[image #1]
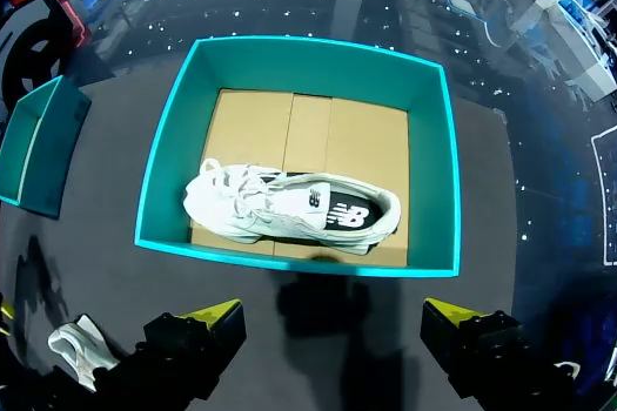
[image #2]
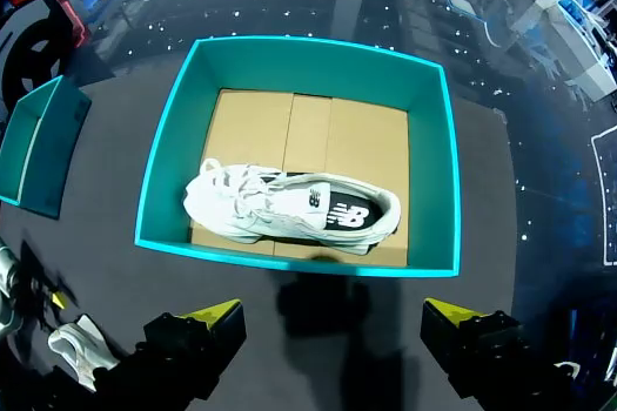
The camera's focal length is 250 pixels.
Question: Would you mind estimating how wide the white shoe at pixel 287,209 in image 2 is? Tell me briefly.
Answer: Close to 7.6 centimetres.

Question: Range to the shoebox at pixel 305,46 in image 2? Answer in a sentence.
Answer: Its depth is about 28.8 centimetres.

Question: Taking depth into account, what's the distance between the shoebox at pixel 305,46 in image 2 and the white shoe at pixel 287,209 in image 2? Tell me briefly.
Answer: Straight line: 22.9 centimetres.

